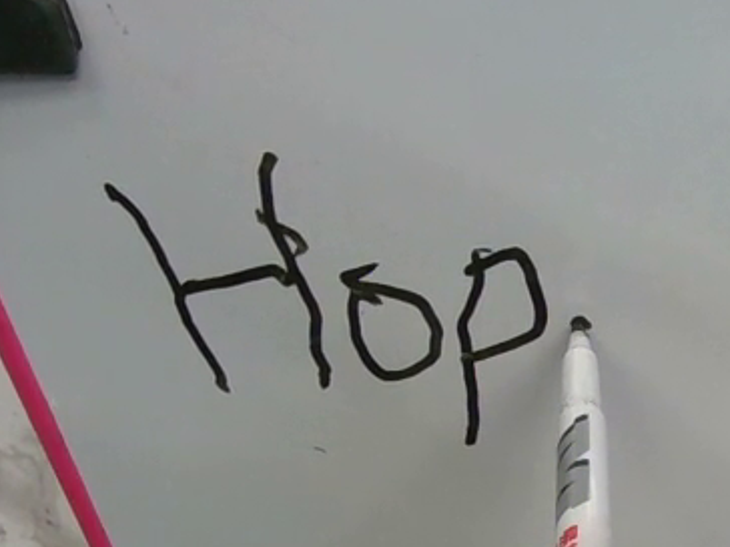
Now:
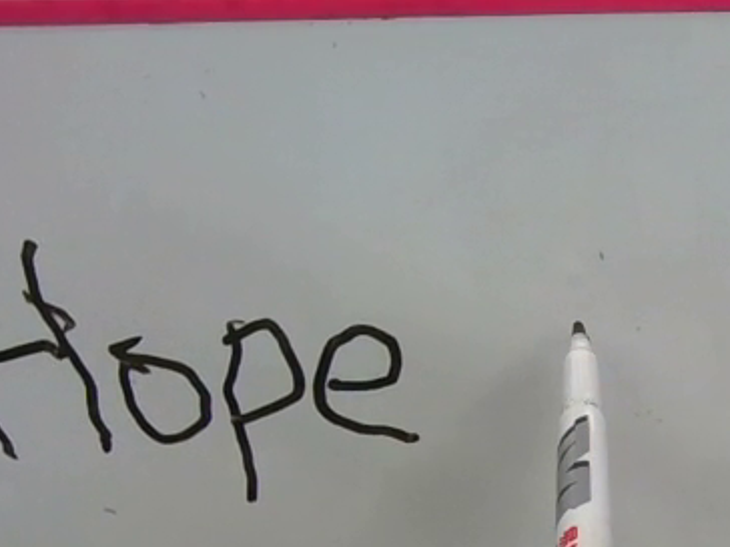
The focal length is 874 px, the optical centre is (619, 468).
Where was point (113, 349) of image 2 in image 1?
[345, 277]
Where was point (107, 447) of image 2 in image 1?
[325, 383]
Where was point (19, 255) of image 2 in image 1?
[256, 169]
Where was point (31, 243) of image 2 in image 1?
[271, 156]
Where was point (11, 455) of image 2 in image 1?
[223, 388]
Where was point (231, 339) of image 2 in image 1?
[474, 269]
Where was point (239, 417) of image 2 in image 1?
[470, 354]
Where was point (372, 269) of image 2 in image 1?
[638, 197]
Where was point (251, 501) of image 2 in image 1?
[468, 445]
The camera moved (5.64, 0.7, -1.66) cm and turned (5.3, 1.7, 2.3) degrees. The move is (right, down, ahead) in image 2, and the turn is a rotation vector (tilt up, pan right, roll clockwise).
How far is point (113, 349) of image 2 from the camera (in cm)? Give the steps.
Match in image 1: (345, 277)
Lens distortion: small
Without the rotation = (345, 277) rotated by (-5.3, -1.7, -2.3) degrees = (315, 370)
Parallax in x = 315 - 113 = 202 px
Pixels from centre = 315 - 619 = -304 px
Depth = (focal length * move right - pixels from centre * move ahead) / parallax = (874 * 5.64 - (-304) * (-1.66)) / 202 = (4929.36 - 504.64) / 202 = 4424.72 / 202 = 21.9 cm
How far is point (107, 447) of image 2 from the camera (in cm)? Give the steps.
Match in image 1: (325, 383)
Lens distortion: small
Without the rotation = (325, 383) rotated by (-5.3, -1.7, -2.3) degrees = (296, 476)
Parallax in x = 296 - 107 = 189 px
Pixels from centre = 296 - 619 = -323 px
Depth = (focal length * move right - pixels from centre * move ahead) / parallax = (874 * 5.64 - (-323) * (-1.66)) / 189 = (4929.36 - 536.18) / 189 = 4393.18 / 189 = 23.2 cm
